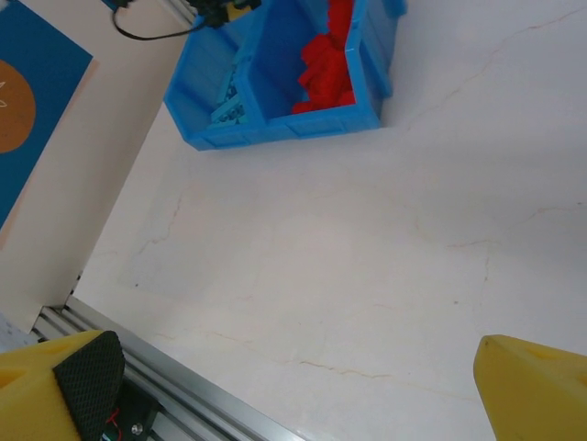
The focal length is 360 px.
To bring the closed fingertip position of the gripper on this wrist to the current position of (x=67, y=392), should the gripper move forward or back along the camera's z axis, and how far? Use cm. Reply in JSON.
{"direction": "back", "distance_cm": 2.0}

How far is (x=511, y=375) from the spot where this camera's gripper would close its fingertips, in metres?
0.050

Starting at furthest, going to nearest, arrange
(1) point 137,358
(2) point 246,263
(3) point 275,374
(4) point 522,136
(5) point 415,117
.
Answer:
(1) point 137,358, (2) point 246,263, (5) point 415,117, (3) point 275,374, (4) point 522,136

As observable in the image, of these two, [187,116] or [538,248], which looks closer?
[538,248]

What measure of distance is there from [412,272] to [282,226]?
0.174 m

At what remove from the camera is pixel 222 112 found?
56.7cm

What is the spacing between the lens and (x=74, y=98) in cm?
70.2

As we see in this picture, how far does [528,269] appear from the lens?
0.301 meters

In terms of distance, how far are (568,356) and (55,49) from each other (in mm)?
846

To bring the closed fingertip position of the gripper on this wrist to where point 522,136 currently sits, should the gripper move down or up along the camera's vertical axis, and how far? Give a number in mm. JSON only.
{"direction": "up", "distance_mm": 115}

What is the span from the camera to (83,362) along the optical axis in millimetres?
79

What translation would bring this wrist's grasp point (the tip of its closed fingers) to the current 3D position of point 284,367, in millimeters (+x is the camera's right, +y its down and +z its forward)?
(-9, 125, 293)

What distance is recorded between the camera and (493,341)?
0.282 ft

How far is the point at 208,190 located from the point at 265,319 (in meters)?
0.240

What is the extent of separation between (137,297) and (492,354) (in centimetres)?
56.8

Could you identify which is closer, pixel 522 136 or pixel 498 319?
pixel 498 319

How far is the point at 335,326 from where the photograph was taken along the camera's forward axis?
374 millimetres

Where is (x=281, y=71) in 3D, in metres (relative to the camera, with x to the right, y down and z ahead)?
(-0.014, -0.201, 0.485)

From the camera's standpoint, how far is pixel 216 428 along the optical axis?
0.407 m

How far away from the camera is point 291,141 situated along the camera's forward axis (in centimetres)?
50.8

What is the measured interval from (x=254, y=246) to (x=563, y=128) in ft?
1.155

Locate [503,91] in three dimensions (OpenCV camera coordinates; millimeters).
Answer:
(220, -134, 370)

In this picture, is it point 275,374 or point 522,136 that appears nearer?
point 522,136

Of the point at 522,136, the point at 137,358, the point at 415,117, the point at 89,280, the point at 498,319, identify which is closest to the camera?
the point at 498,319

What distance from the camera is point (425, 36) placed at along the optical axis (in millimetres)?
452

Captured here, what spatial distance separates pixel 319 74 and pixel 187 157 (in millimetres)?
283

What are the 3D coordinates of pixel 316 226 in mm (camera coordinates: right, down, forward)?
(30, 7, 432)
